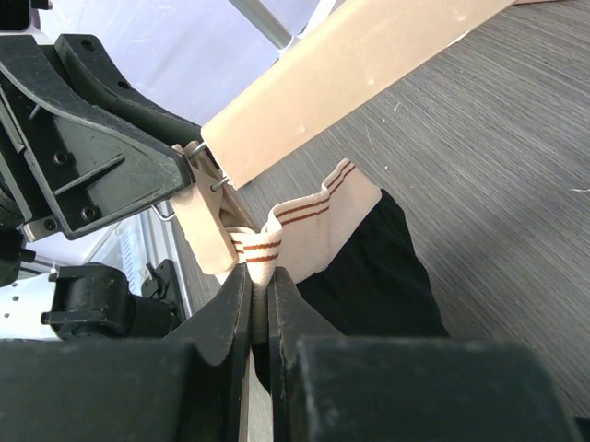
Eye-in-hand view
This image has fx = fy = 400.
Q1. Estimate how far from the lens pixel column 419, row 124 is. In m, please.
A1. Roughly 0.379 metres from the viewpoint.

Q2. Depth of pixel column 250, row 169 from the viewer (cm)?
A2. Pixel column 250, row 169 sits about 15.0 centimetres away.

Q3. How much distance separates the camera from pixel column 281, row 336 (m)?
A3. Depth: 0.080 metres.

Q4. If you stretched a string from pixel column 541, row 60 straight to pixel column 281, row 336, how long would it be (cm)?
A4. Approximately 35.0 centimetres.

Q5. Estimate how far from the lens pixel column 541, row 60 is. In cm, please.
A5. 32.7 centimetres from the camera.

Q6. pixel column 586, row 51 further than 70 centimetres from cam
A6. no

